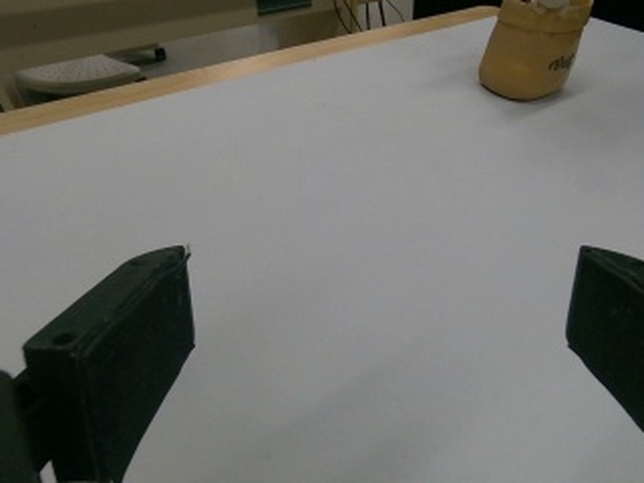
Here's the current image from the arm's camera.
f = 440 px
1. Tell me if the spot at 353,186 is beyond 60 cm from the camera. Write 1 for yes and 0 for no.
0
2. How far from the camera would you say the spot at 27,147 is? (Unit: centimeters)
Around 33.8 cm.
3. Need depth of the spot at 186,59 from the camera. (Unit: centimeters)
Around 203.9 cm.
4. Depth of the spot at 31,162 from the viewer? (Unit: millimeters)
Around 324 mm.
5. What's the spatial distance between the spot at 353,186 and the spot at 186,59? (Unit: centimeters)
Around 202.8 cm.
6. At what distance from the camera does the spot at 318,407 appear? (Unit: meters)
Around 0.183 m.
